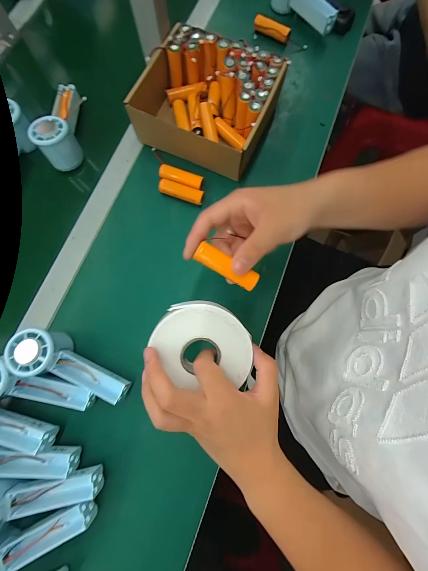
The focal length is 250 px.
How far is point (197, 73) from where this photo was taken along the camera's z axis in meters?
0.42

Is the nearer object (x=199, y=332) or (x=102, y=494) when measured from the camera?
(x=199, y=332)

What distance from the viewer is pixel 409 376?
0.23 m

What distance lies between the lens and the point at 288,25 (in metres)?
0.48

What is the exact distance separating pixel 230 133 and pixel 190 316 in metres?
0.34

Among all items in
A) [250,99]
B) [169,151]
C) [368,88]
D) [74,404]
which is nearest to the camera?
[74,404]

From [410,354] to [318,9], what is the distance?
63.3 centimetres

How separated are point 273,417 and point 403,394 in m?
0.12

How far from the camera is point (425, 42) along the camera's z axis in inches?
19.71

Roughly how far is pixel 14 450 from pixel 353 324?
1.508ft

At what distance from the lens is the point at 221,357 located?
0.27 m

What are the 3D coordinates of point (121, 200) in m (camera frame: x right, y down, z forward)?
(-0.145, -0.133, 0.398)

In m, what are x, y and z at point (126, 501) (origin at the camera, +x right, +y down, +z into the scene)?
(-0.116, 0.284, 0.333)

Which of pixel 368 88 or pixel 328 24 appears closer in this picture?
pixel 328 24

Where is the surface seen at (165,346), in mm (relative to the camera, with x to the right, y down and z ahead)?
(-51, 63, 263)

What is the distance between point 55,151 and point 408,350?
54.3 cm

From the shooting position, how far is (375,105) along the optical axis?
69.7 centimetres

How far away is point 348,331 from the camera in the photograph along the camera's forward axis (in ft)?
1.14

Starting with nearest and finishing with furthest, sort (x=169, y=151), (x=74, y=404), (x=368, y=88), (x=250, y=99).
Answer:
(x=74, y=404)
(x=250, y=99)
(x=169, y=151)
(x=368, y=88)

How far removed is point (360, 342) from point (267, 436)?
169 millimetres

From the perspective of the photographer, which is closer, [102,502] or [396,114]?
[102,502]

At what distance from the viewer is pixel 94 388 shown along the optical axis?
1.060 feet

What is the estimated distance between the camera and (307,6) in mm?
483
